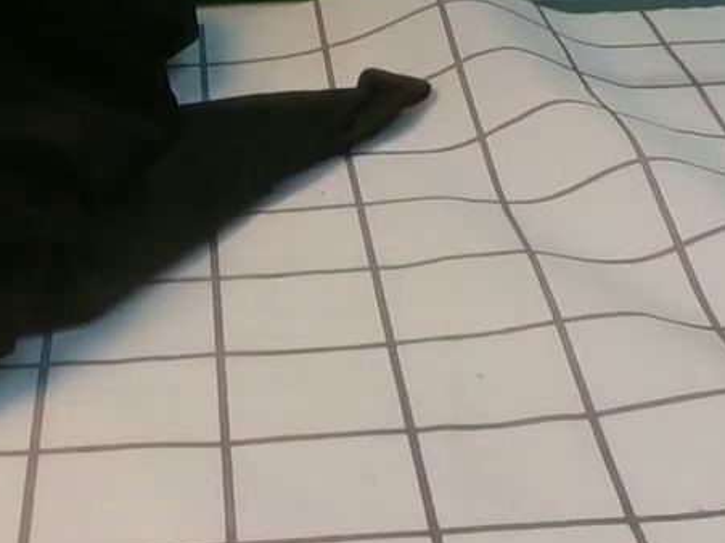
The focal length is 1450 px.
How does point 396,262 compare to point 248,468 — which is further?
point 396,262

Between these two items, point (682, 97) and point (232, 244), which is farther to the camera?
point (682, 97)

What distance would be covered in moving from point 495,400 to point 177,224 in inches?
4.81

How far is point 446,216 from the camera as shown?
47.0 cm

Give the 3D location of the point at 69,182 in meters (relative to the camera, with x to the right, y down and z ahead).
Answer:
(-0.081, -0.025, 0.407)

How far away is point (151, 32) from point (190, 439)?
17.1 centimetres

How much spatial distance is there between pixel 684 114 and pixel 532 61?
0.061 meters

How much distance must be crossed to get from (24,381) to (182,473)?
0.196ft

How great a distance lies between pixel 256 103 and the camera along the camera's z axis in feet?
1.683

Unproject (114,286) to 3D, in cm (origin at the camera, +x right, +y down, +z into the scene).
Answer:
(-7.2, 0.5, 42.2)

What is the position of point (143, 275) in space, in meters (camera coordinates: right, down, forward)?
(-0.065, 0.001, 0.432)

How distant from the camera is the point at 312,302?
1.392 feet

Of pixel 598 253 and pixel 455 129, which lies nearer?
pixel 598 253

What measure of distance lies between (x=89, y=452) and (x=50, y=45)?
0.428ft

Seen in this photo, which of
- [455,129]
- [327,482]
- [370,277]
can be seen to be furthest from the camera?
[455,129]

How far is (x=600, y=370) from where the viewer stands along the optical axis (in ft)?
1.301

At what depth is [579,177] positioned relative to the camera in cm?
49.3

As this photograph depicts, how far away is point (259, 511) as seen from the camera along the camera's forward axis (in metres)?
0.346

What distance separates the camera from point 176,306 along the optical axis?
424mm

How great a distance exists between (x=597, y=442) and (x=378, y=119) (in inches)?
7.43

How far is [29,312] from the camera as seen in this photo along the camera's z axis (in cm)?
39.5

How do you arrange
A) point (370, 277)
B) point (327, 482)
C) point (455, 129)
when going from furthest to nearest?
point (455, 129), point (370, 277), point (327, 482)

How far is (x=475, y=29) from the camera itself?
0.576 m
